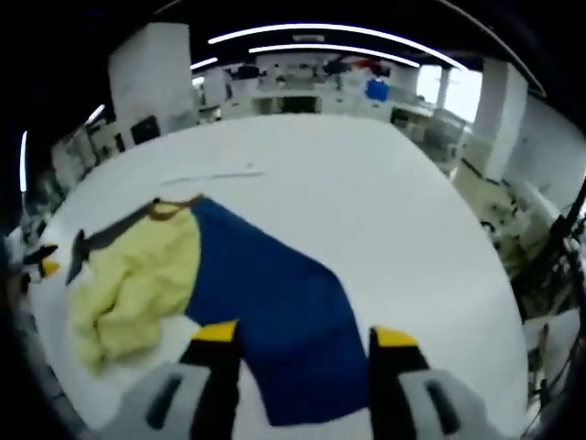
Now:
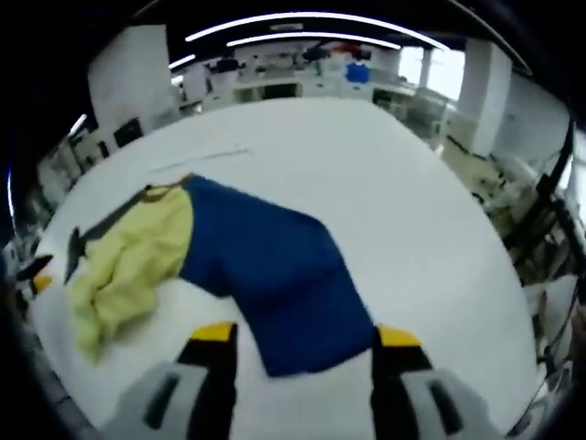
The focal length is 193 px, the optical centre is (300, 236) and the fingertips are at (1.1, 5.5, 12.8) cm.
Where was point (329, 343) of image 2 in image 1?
[333, 400]
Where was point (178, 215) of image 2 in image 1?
[184, 244]
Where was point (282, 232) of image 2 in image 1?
[293, 283]
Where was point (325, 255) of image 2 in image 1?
[335, 312]
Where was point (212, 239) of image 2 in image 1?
[220, 280]
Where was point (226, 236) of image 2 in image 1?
[234, 280]
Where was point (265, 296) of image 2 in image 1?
[273, 353]
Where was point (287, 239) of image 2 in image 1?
[298, 293]
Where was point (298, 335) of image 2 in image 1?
[304, 392]
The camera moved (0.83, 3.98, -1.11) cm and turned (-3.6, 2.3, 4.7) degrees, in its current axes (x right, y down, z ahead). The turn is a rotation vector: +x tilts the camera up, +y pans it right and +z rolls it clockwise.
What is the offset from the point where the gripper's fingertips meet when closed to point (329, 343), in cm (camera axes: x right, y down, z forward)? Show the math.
Same point in image 1: (333, 400)
Lens distortion: too large to triangulate
Estimated depth ≈ 12.9 cm
Right of the camera ≈ 2.2 cm
Down from the camera ≈ 8.1 cm
Offset = (right, down, depth) - fingertips = (2.2, 8.1, 12.9) - (1.1, 5.5, 12.8) = (1.1, 2.6, 0.1) cm
Between the fingers? no
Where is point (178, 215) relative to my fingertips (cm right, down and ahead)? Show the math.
Same point in image 1: (184, 244)
Lens distortion: too large to triangulate
Estimated depth ≈ 23.7 cm
Right of the camera ≈ -17.6 cm
Down from the camera ≈ -3.1 cm
Offset = (right, down, depth) - fingertips = (-17.6, -3.1, 23.7) - (1.1, 5.5, 12.8) = (-18.7, -8.6, 10.9) cm
Between the fingers? no
